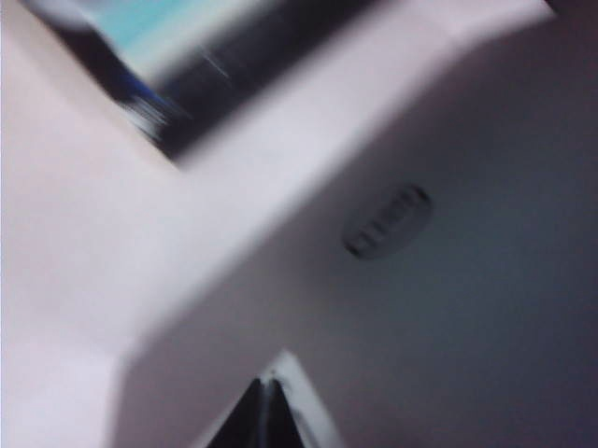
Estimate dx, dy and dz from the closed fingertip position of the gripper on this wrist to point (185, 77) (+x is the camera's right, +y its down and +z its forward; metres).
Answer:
(-0.058, -0.119, 0.140)

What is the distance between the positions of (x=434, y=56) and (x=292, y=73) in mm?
101

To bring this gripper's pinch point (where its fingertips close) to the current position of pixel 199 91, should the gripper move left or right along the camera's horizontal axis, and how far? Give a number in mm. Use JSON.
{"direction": "left", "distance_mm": 52}

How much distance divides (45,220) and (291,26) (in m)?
0.20

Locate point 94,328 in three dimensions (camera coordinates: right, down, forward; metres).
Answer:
(-0.135, 0.066, 0.272)

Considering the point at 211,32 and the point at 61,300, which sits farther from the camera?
the point at 61,300

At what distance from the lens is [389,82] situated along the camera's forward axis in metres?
0.30

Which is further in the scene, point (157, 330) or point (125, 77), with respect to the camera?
point (157, 330)

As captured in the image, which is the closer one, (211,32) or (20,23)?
(211,32)

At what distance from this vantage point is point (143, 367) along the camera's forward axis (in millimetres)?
262

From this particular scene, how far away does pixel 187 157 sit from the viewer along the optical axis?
28.0 centimetres

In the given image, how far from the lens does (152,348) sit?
10.54 inches

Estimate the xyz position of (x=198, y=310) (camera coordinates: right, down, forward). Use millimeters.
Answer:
(-68, 53, 266)

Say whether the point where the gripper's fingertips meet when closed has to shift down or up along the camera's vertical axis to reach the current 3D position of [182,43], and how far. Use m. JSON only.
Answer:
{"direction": "up", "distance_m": 0.137}

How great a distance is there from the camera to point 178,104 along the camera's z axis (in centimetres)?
24.1

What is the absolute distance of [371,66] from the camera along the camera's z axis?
296mm

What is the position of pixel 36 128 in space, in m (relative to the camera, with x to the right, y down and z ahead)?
(-0.171, -0.061, 0.269)

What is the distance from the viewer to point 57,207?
270 mm

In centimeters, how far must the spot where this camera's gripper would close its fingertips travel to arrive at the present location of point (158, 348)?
19.3

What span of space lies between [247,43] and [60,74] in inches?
4.96

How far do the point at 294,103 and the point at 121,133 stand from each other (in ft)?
0.38

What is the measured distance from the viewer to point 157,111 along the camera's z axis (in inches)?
9.26

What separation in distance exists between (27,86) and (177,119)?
107 mm

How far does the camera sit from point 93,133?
0.27 metres

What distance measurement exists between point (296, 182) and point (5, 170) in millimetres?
183
